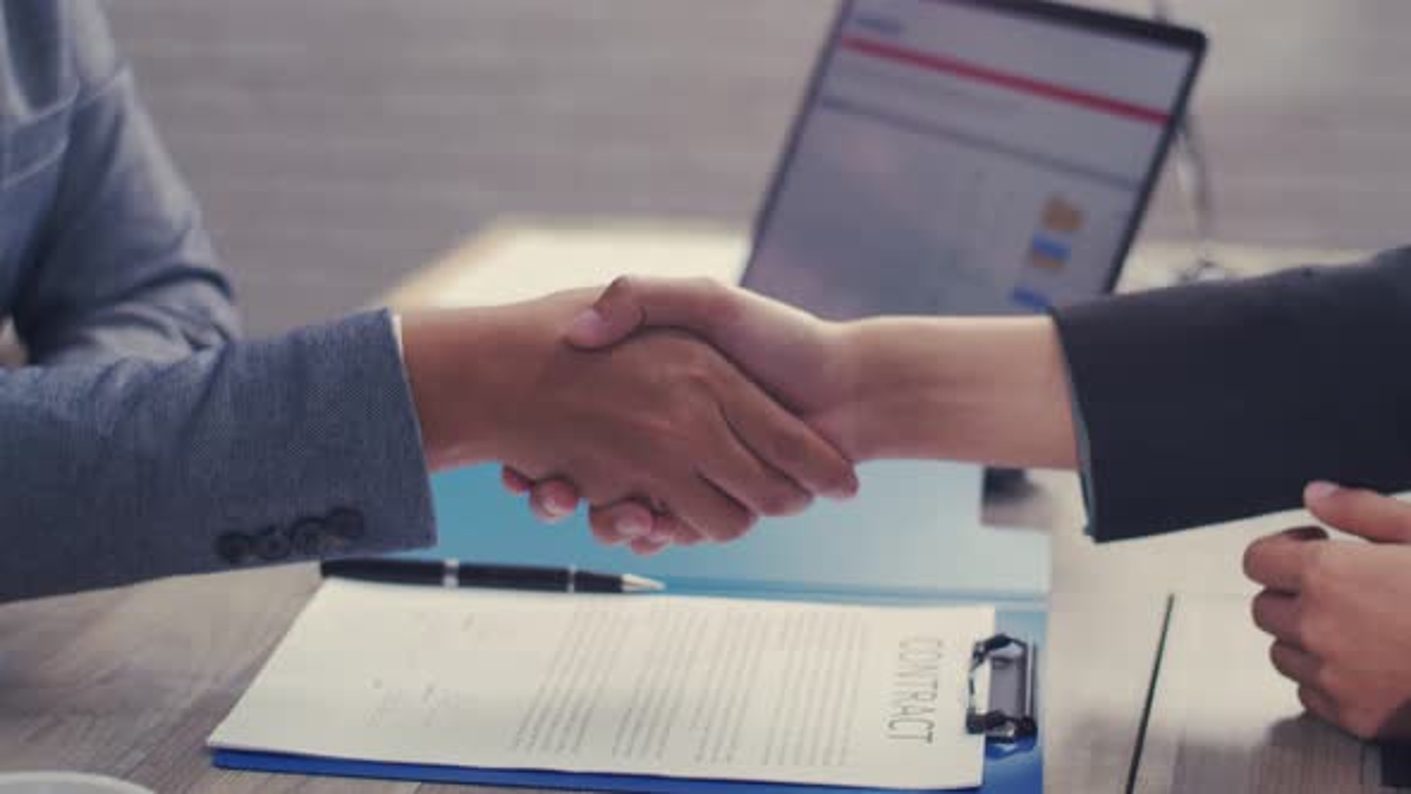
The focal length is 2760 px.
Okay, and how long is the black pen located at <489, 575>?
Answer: Roughly 13.7 centimetres.
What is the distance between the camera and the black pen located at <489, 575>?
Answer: Roughly 109.6 centimetres.
